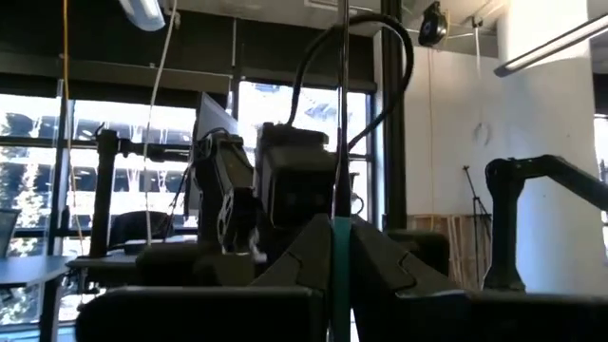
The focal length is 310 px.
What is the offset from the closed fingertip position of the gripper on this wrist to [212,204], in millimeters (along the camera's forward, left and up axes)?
(405, 169, -32)

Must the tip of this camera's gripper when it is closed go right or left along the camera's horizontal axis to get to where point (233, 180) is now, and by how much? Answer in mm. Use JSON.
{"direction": "left", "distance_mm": 105}

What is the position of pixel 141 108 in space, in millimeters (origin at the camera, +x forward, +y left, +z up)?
(2931, 1592, 626)

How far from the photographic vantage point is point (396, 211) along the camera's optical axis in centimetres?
60.8

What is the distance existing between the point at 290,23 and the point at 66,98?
2292 mm

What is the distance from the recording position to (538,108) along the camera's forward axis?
9.109 ft

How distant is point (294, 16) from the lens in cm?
324.4

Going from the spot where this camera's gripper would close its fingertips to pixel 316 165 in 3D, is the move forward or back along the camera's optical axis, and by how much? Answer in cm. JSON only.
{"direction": "forward", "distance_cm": 9.0}

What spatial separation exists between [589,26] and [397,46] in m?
2.70

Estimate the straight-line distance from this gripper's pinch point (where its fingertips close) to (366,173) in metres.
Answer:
3.44

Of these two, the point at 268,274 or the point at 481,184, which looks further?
the point at 481,184

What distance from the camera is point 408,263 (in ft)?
0.23

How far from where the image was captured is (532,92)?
2.82 meters

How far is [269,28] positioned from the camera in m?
3.30

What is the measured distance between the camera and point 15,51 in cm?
264.0

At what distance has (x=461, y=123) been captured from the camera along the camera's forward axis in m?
3.08

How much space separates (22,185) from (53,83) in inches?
38.27

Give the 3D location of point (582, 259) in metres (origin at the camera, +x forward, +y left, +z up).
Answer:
(2.432, -2.205, -0.686)

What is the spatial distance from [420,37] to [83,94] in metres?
3.18

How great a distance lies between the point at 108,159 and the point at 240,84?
2445 mm

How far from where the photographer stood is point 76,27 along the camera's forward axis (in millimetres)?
2759

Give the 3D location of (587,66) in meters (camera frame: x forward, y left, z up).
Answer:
(2.609, -2.405, 0.917)

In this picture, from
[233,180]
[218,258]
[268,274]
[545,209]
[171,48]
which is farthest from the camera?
[171,48]

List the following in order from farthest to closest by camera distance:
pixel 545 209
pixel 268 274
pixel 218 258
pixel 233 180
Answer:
pixel 545 209
pixel 233 180
pixel 218 258
pixel 268 274

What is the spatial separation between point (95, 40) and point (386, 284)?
11.753 ft

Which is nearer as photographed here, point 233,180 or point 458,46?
point 233,180

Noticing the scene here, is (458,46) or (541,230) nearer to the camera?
(541,230)
